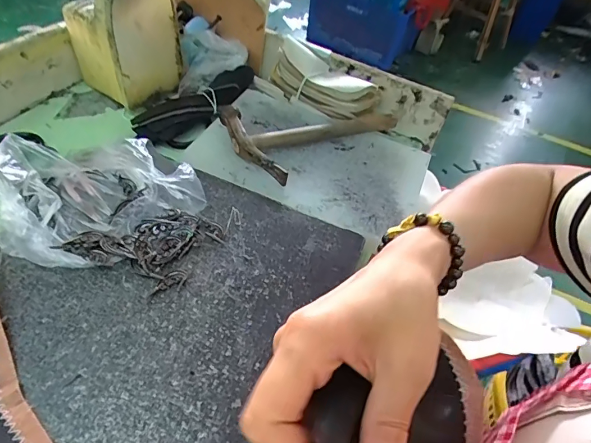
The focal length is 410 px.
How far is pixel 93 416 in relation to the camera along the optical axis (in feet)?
1.017

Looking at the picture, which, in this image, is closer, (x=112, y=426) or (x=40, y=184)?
(x=112, y=426)

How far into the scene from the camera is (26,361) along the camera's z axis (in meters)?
0.328

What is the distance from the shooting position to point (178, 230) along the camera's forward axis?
0.427m

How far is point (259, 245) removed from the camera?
43.7 centimetres

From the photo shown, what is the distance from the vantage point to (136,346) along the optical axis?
0.349m

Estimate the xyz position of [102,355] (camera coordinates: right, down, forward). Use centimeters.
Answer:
(-16.0, 11.1, 34.1)

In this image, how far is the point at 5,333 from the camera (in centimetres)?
33.3

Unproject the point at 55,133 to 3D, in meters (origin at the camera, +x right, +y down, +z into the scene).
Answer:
(-0.319, -0.117, 0.545)

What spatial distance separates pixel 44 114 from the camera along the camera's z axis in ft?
1.852

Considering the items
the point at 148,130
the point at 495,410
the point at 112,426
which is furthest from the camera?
the point at 495,410

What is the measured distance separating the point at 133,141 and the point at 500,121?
2.515 metres

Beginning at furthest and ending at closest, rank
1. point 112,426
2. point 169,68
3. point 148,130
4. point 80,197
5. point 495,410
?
point 495,410 > point 169,68 > point 148,130 > point 80,197 > point 112,426

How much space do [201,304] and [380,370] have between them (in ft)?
0.798

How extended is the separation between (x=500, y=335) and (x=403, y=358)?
667 millimetres

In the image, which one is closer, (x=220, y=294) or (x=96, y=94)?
(x=220, y=294)

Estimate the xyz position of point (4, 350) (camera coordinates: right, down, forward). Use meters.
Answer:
(-0.231, 0.102, 0.325)

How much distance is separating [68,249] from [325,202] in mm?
279

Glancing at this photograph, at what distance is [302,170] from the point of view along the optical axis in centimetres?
52.8

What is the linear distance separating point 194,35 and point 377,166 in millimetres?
342

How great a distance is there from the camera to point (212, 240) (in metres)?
0.432

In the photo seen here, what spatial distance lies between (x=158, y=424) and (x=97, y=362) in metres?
0.074
